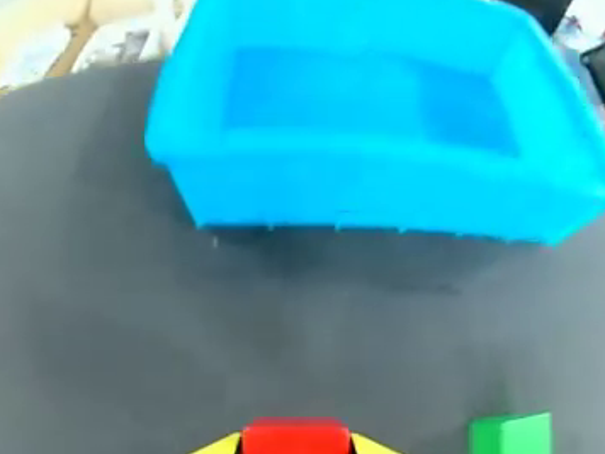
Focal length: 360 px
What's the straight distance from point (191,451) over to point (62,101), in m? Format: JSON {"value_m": 0.275}
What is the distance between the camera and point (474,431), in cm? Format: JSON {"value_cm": 14.1}
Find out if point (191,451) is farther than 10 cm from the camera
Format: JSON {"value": true}
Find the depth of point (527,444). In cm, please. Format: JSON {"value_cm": 11.6}
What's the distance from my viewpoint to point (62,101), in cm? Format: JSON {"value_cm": 23.4}
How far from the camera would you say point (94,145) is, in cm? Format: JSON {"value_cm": 20.9}
